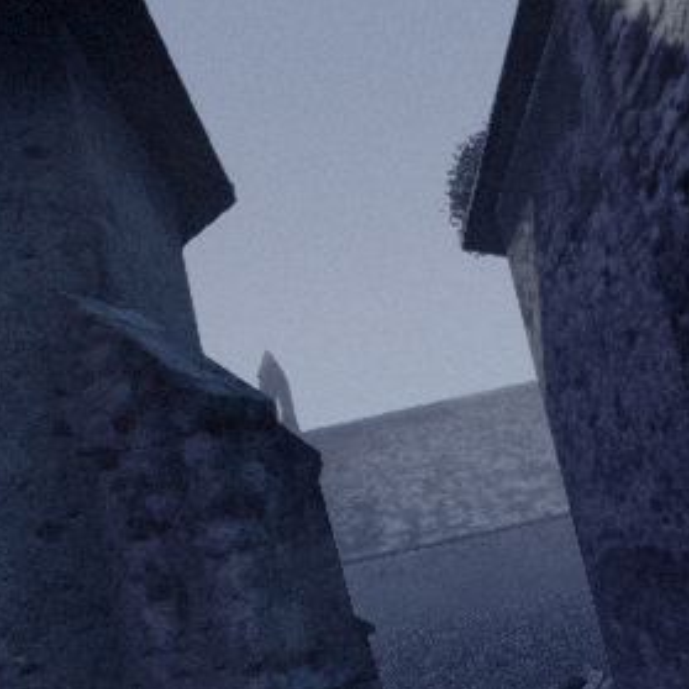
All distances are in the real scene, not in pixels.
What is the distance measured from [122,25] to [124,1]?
30cm

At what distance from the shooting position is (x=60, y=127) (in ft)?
19.8

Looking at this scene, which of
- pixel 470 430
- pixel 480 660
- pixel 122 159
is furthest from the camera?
pixel 470 430

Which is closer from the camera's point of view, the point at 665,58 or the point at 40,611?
the point at 665,58

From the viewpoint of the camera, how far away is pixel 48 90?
608cm

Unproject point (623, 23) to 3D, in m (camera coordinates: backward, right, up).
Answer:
(-4.67, 1.53, 1.70)

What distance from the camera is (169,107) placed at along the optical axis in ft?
24.9

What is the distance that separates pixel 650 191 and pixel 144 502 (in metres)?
3.53

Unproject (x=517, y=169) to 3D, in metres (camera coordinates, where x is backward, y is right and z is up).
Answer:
(-10.16, 2.12, 2.05)

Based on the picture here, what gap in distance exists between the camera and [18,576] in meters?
4.71

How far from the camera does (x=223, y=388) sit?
198 inches

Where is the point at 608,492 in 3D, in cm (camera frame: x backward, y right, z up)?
(-871, 296, -170)

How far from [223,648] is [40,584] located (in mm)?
1249

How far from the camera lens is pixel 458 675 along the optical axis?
1437 centimetres

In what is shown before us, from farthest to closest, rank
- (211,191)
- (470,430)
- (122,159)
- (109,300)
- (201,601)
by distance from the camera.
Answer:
(470,430)
(211,191)
(122,159)
(109,300)
(201,601)

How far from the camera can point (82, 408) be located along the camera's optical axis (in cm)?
520

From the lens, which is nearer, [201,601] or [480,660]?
[201,601]

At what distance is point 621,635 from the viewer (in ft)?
30.3

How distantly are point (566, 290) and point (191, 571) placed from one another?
5.81m

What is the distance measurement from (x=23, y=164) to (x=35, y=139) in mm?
236

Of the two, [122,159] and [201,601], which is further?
[122,159]

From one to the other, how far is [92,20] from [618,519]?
690 cm

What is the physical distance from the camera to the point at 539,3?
23.8ft
